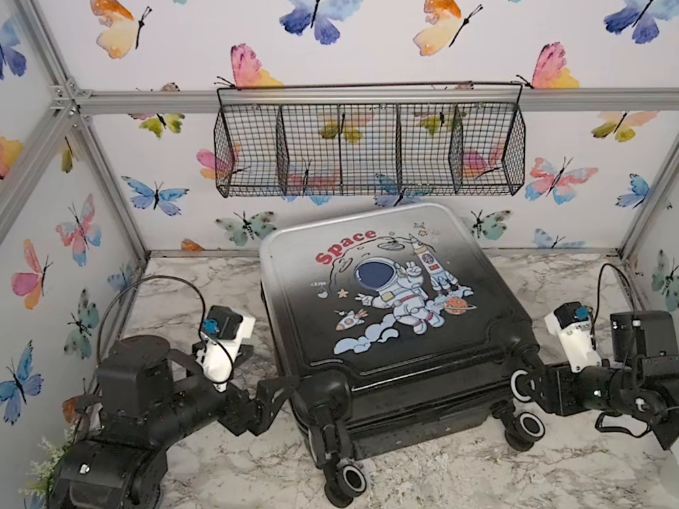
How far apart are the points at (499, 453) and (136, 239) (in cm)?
93.3
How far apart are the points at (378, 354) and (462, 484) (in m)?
0.30
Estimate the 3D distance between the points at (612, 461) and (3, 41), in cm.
123.3
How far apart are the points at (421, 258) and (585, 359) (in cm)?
32.4
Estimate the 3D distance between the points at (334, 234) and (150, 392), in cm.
50.7
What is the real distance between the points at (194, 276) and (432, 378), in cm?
67.6
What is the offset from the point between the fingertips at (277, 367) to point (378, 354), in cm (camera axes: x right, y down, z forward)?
13.7, -1.0, 7.9
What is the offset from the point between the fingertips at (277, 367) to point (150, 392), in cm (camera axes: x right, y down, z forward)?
-9.8, 0.2, -17.6
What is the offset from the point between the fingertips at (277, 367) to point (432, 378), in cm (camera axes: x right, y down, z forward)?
21.7, 2.6, 7.8
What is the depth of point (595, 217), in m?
1.18
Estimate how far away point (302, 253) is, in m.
0.91
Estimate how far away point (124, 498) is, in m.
0.45
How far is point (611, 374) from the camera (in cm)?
63.6
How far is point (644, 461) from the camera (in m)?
0.91
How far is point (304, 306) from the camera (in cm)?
81.5
